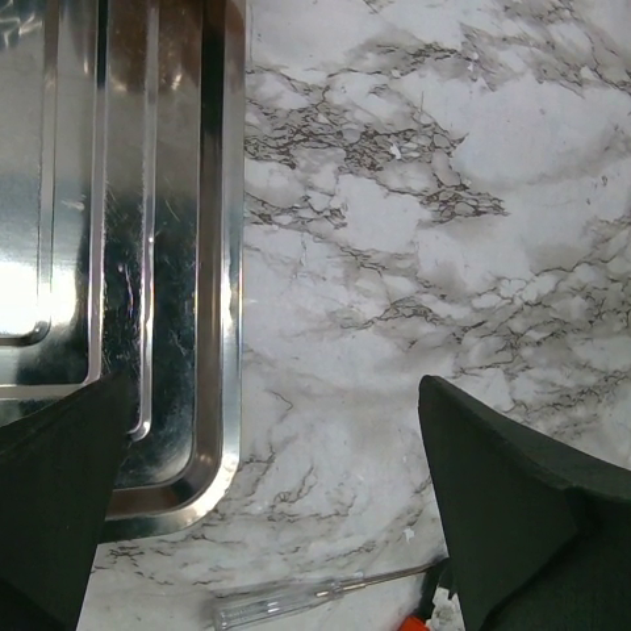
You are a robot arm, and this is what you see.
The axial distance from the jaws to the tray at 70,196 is 10.9 centimetres.
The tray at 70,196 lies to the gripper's left.
